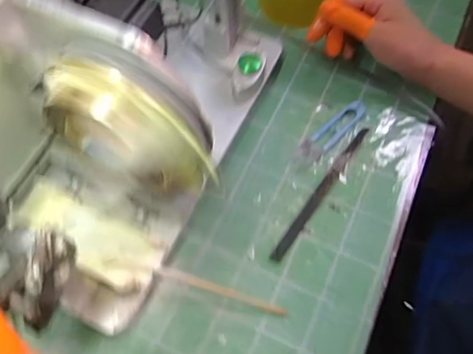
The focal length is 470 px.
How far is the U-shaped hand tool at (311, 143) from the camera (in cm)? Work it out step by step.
Edges: (302, 157), (365, 105)
True size across the line of sight ≈ 8.5 cm
Size in the image = √((365 - 302)² + (157 - 105)²) = 82 px
Distance from the camera = focal length × true size / size in the image = 470 × 8.5 / 82 = 48.7 cm
